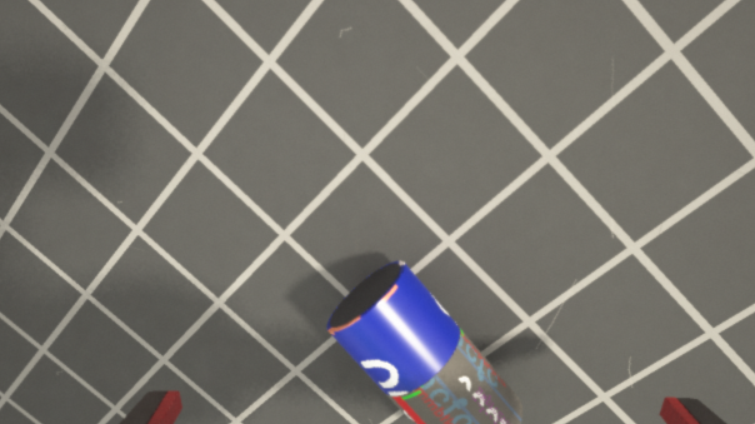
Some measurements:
- Give the distance from the end effector fingertips to the battery near (428, 367). I need it in centimeters. A rough figure will do. Leave out the unit.
= 1
- fingertips to the surface at (311, 349), forward component along the gripper's pointing direction only, in centimeters? A rough figure will do. Leave out the unit.
= 4
- Is the surface at (311, 349) on the left or right of the gripper as seen in the photo?
= left
